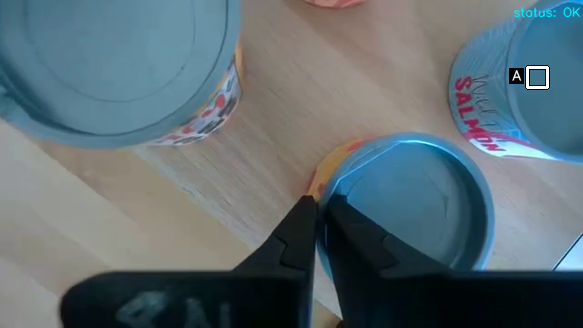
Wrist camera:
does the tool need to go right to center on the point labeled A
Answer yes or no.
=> Yes
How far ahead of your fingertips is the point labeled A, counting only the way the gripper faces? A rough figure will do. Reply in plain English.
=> The remaining forward travel before the fingers are even with the point labeled A is 2 centimetres.
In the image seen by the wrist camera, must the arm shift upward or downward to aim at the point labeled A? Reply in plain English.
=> To point right at the point labeled A, the image-frame shift for the gripper is up.
